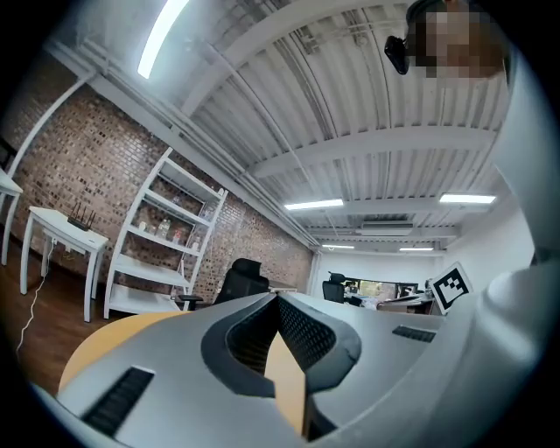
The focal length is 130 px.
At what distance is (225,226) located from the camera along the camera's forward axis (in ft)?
8.211

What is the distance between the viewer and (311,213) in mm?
3724

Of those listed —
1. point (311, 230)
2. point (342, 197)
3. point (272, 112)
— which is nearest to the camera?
point (272, 112)

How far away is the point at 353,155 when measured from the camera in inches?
58.34

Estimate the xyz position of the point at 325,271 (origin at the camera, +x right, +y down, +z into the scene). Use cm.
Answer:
(198.7, 204.1, 519.7)

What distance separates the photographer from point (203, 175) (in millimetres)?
2118

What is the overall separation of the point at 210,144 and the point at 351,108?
2039mm

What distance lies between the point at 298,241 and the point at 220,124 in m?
4.304

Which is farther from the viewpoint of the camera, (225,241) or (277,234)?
(277,234)

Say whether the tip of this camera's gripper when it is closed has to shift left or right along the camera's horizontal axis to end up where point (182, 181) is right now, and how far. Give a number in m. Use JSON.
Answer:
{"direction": "left", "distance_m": 1.329}

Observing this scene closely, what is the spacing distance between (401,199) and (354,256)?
333.1 centimetres

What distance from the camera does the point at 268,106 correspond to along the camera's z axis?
1.396 meters

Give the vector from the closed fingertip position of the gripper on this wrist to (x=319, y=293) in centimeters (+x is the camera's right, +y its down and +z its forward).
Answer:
(171.0, 288.8, 489.8)

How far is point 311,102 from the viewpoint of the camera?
1.241 metres

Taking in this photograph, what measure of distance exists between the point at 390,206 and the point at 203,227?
12.119 feet

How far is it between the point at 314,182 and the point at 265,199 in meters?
1.140

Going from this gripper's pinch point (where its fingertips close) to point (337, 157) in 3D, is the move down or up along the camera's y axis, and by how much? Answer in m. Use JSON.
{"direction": "up", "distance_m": 0.948}

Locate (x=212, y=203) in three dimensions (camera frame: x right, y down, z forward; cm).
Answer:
(-120.3, -35.9, 224.1)

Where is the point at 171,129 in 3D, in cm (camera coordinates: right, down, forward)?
(-172.1, -151.0, 152.0)

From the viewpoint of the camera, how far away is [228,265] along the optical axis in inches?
99.95

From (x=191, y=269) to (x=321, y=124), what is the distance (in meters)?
2.959

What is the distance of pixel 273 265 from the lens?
3.714m

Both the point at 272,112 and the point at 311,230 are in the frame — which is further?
the point at 311,230

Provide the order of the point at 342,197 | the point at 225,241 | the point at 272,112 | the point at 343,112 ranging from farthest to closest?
the point at 342,197
the point at 225,241
the point at 272,112
the point at 343,112

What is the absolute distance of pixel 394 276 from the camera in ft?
12.610

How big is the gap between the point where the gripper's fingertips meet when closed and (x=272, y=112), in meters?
2.055

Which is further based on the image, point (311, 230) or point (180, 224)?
point (311, 230)
